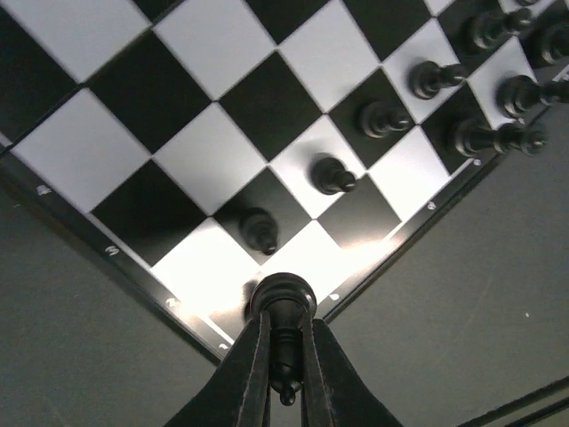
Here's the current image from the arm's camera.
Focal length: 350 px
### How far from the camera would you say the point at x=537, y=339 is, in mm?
Approximately 232 mm.

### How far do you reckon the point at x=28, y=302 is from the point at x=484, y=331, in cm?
Around 24.7 cm, point to point.

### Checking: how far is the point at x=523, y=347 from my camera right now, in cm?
Depth: 23.0 cm.

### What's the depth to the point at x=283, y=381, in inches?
3.0 in or so.

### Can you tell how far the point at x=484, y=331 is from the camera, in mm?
Roughly 217 mm.

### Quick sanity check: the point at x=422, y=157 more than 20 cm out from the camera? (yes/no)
no

